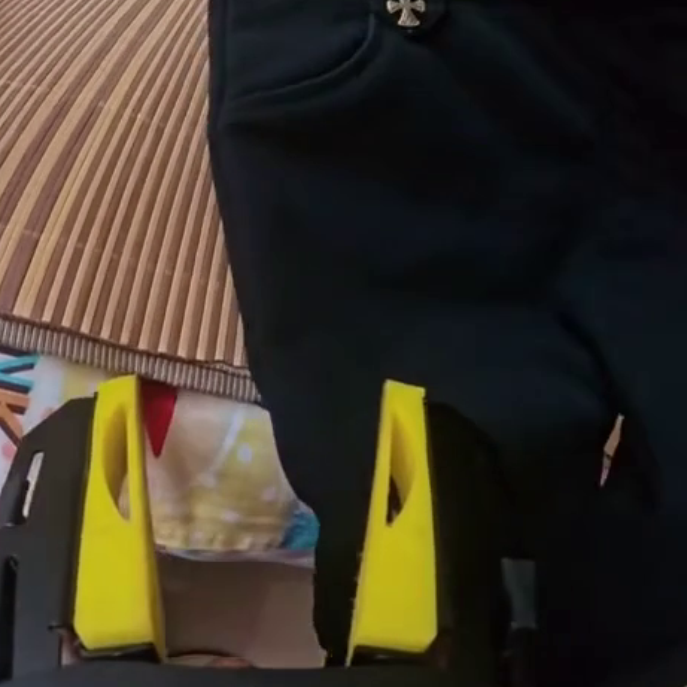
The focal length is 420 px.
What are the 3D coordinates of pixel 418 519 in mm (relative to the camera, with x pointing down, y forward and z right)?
(34, 79, 16)

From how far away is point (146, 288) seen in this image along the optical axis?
0.534 ft

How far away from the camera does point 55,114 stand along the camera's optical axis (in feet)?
0.547

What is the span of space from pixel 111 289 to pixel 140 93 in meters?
0.135

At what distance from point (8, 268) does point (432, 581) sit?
0.580 ft

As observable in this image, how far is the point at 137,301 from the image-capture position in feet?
0.517

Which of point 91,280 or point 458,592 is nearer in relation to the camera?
point 458,592

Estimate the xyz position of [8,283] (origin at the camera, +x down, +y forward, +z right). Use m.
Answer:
(-0.027, 0.128, -0.128)

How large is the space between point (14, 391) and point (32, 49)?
212 millimetres

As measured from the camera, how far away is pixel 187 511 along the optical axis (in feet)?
0.536

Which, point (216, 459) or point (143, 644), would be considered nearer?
point (143, 644)

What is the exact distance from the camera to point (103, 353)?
14.5 cm

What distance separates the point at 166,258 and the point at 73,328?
5.3 centimetres

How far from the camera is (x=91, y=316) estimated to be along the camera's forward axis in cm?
14.4

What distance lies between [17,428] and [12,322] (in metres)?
0.041

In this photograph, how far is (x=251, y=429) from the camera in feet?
0.575

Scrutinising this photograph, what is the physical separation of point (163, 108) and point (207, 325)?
139 millimetres

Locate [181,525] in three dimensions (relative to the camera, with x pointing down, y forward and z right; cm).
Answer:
(8.0, 16.4, -7.0)

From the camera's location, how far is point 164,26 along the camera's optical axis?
9.44 inches

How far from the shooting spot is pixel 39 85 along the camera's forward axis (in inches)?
6.55
